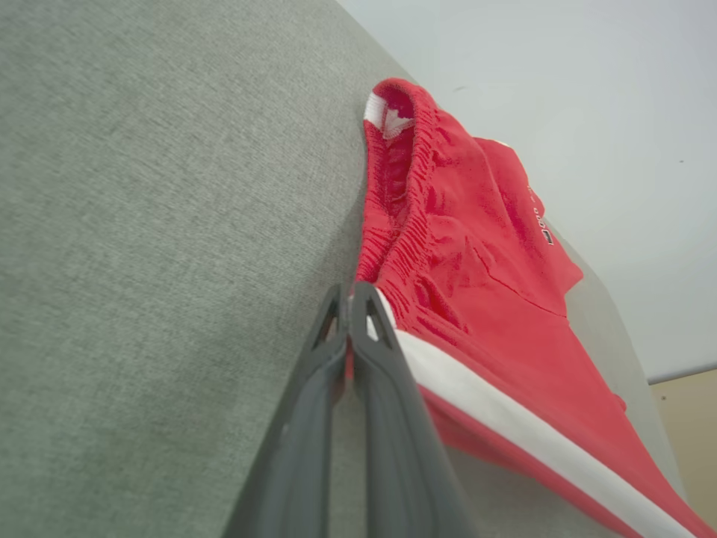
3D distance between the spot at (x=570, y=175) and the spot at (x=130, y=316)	77.1 cm
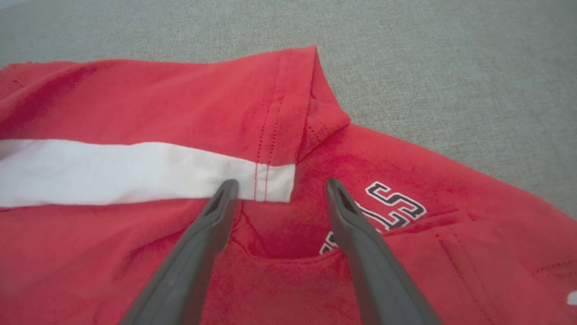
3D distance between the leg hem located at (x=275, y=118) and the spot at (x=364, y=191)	5.9 cm
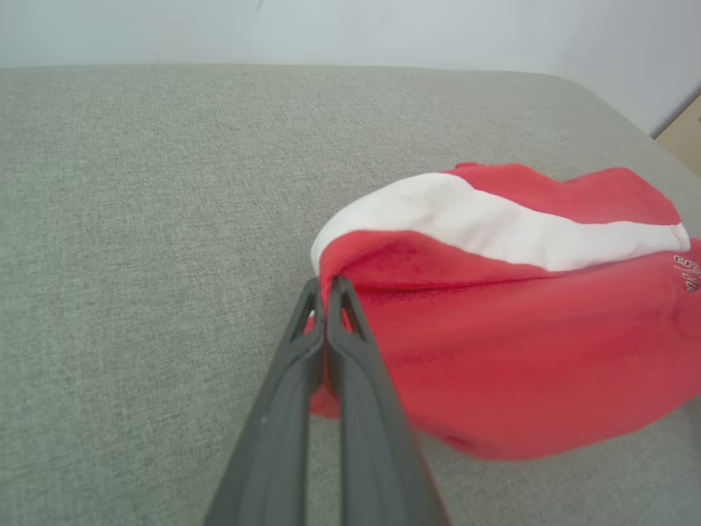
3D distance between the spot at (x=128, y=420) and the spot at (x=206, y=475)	3.6 cm
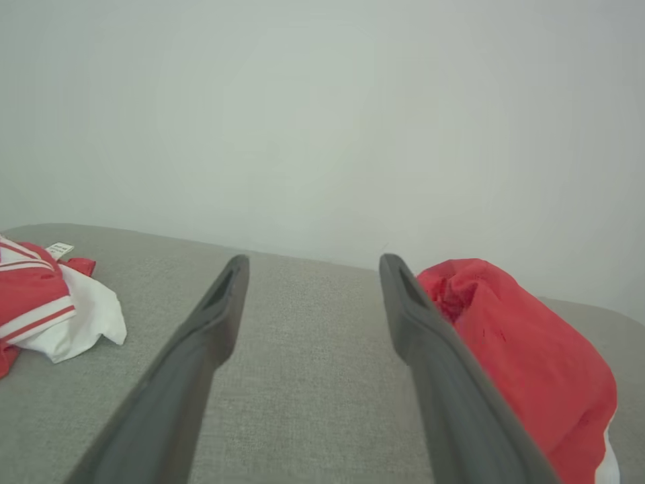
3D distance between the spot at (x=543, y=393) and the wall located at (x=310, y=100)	53.3 cm
